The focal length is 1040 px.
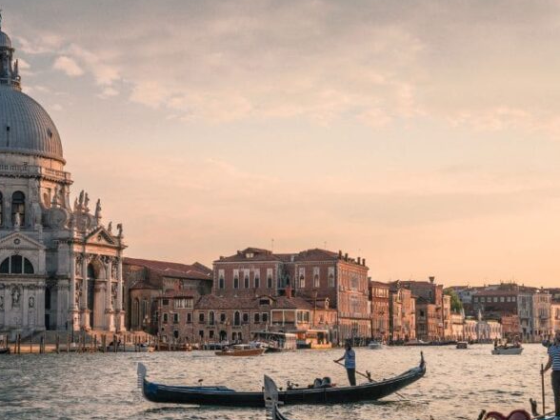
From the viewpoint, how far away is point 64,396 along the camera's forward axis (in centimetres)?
2720

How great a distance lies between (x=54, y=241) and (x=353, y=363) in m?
54.2

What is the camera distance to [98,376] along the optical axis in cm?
3705

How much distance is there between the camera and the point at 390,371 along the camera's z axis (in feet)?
146

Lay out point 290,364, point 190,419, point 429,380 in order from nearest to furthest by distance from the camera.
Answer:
1. point 190,419
2. point 429,380
3. point 290,364

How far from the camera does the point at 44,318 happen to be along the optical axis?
73.3 meters

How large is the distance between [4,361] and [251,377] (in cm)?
1729

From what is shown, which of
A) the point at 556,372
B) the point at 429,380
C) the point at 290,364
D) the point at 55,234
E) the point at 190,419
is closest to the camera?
the point at 556,372

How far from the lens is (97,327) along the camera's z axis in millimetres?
77509

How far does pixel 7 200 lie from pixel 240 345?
80.5 feet

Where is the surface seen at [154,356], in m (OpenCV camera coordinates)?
(-7.31, 8.56, 60.37)

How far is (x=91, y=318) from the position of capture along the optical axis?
77.6 m

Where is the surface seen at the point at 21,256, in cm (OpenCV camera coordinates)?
(-1853, 334, 7404)

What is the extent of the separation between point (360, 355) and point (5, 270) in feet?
84.8

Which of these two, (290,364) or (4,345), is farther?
(4,345)

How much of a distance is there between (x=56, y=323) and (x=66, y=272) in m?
3.70

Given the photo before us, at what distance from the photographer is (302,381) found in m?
34.9

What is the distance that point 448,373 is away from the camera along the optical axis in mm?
42866

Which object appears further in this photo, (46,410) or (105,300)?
(105,300)

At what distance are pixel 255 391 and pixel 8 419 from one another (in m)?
5.37

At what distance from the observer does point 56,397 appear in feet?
88.1

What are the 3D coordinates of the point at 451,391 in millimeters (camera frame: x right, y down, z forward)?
(4983, 5277, 30189)

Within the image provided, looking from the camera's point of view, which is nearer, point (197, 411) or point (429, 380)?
point (197, 411)
